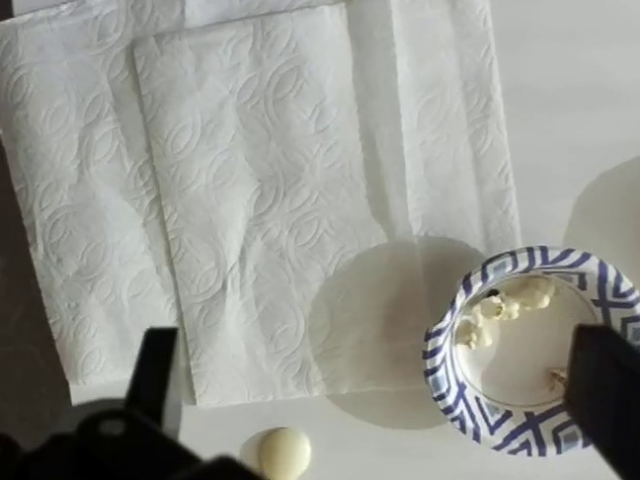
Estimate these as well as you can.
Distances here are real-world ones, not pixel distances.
A straight line from pixel (177, 35) to pixel (482, 305) would be 11 inches long.
The scene depth at pixel (20, 323) is 55 inches.
The estimated depth of pixel (177, 35) from the camera is 20 inches.
The distance between the camera and pixel (628, 164) comes out to 20 inches.
Pixel (2, 314) and pixel (628, 164) sit about 49 inches from each other.
Looking at pixel (482, 305) and pixel (2, 314), the one further back is pixel (2, 314).
The distance between the camera and pixel (600, 38) comes out to 19 inches.
